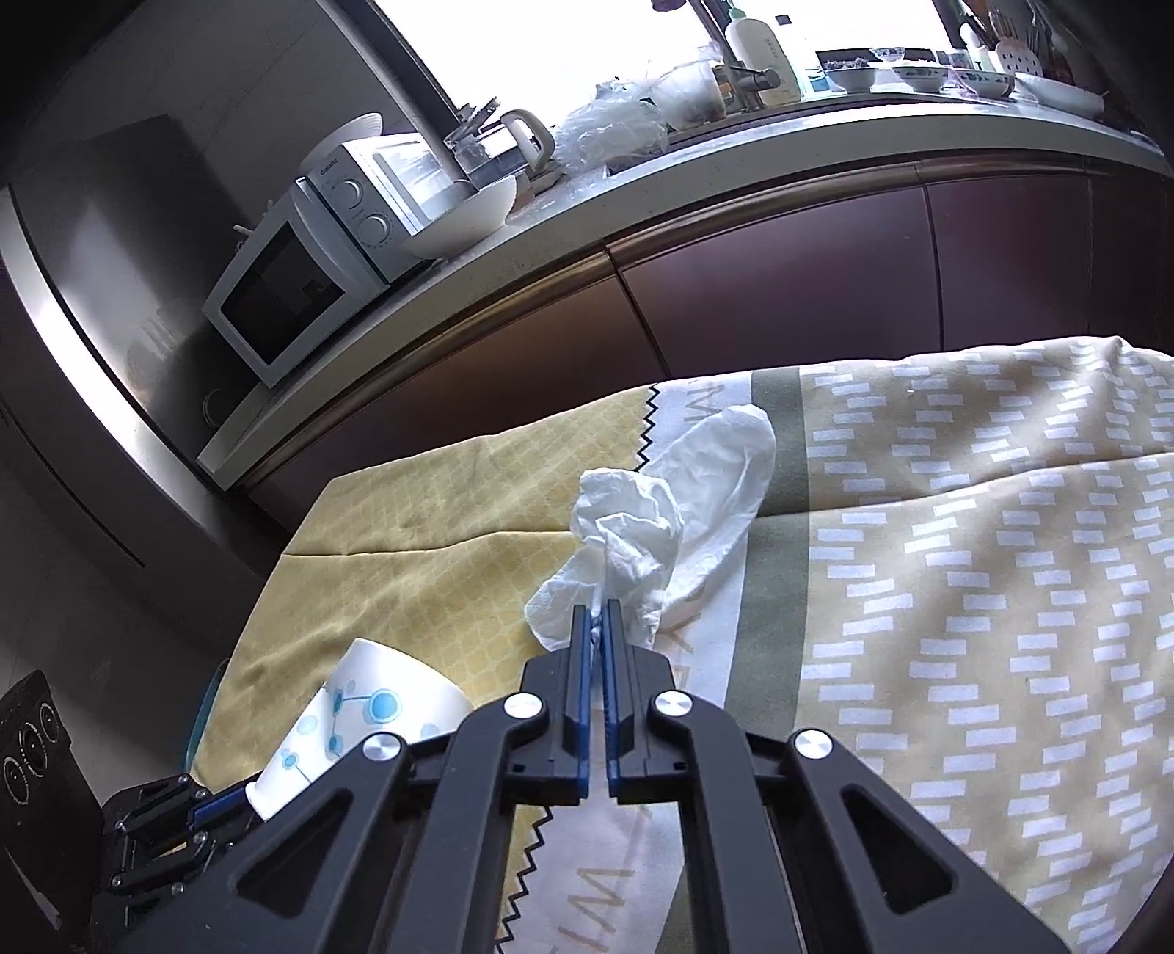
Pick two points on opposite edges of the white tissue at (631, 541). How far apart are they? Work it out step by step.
Real size ≈ 11.3 cm
Edges: (542, 643), (752, 405)
Size in pixels = √((752 − 542)² + (643 − 405)²) = 317 px
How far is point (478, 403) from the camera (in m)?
0.491
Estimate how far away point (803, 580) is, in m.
0.134
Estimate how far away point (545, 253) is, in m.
0.367
